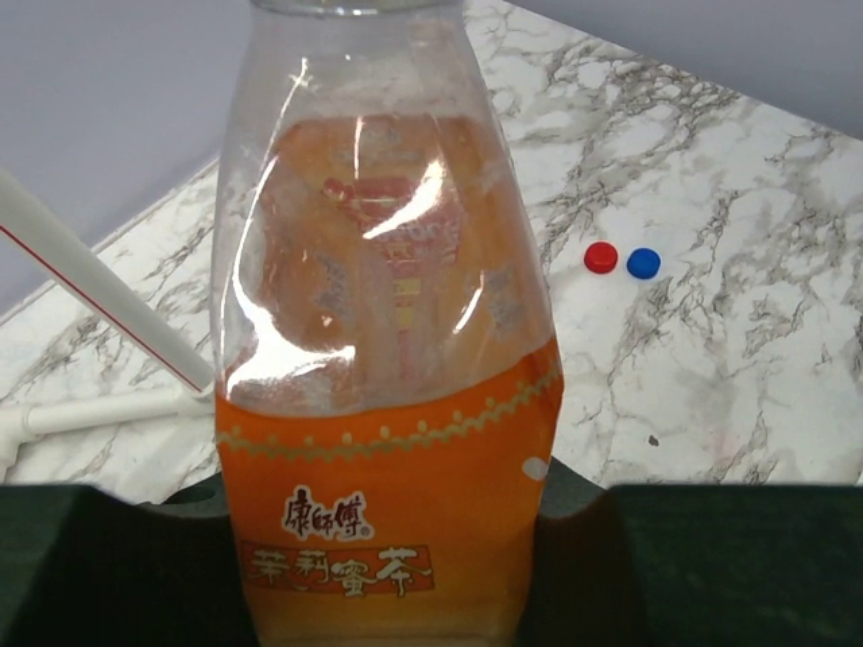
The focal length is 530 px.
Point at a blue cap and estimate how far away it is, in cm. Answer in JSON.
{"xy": [642, 263], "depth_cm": 51.2}
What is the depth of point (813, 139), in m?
0.596
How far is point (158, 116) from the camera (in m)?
0.566
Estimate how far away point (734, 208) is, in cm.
55.3
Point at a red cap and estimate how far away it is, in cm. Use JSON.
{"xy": [600, 256], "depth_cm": 52.0}
